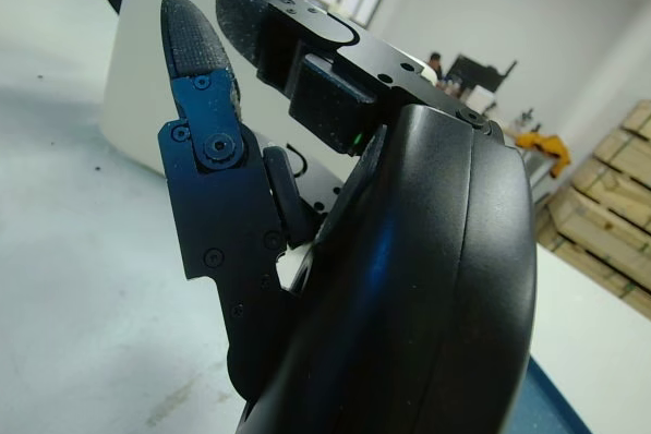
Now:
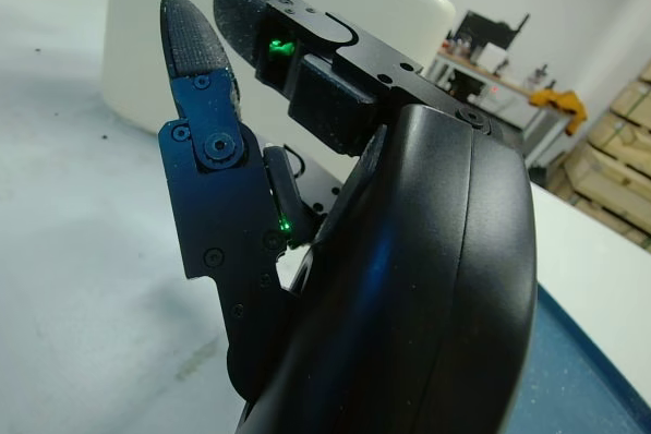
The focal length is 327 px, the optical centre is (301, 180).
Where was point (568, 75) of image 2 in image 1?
[553, 121]
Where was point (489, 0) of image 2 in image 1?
[479, 45]
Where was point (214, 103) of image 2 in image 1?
on the gripper
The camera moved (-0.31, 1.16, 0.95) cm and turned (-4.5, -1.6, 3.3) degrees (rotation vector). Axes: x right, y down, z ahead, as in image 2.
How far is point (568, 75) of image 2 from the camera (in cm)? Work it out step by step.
In image 1: (553, 121)
Lens distortion: small
Without the rotation = (553, 121) rotated by (4.5, 1.6, -3.3) degrees = (568, 77)
Disparity in y = 77 - 75 = 2 px, too small to triangulate
Depth ≈ 276.7 cm
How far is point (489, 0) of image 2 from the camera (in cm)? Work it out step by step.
In image 1: (479, 45)
Lens distortion: small
Without the rotation = (479, 45) rotated by (4.5, 1.6, -3.3) degrees = (489, 0)
Disparity in x = 489 - 489 = 0 px, too small to triangulate
Depth ≈ 304.8 cm
